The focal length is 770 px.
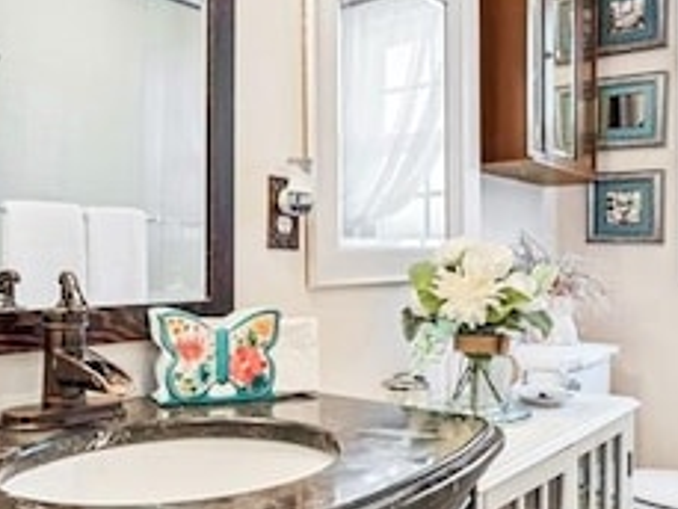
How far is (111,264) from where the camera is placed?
1112 mm

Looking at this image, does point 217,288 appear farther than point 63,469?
Yes

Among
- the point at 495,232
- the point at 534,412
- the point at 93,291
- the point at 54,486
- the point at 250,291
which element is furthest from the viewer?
the point at 495,232

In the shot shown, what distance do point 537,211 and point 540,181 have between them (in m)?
0.11

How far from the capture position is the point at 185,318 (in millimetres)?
1107

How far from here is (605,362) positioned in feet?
7.89

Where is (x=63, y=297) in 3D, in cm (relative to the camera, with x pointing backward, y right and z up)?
(-98, -36, -6)

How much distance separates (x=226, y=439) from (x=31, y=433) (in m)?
0.25

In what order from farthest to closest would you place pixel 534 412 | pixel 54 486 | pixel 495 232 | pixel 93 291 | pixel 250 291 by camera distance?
1. pixel 495 232
2. pixel 534 412
3. pixel 250 291
4. pixel 93 291
5. pixel 54 486

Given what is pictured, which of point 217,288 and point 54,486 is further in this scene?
point 217,288

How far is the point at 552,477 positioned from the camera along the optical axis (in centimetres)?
148

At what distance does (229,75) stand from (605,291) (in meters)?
1.97

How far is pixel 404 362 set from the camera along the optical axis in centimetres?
180

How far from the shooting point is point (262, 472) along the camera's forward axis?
0.97 meters

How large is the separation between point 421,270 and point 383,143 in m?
0.34

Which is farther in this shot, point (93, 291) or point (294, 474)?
point (93, 291)

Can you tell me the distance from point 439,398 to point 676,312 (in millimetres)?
1265

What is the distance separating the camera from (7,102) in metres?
0.97

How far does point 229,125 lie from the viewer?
1287mm

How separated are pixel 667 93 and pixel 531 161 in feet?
2.59

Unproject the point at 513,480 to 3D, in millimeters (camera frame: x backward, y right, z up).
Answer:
(-1313, 283, -376)

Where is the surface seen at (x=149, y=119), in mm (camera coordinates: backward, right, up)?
(-1161, -297, 208)

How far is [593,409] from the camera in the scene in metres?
1.79
